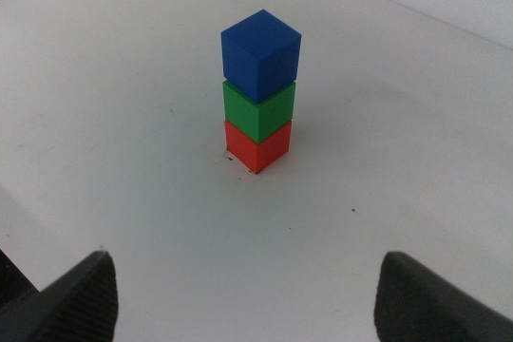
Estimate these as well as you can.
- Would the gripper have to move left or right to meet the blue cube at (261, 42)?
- right
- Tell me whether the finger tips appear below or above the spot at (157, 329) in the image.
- above
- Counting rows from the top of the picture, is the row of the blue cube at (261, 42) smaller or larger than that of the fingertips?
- smaller
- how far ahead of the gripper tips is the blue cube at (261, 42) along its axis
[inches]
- about 10.6 inches
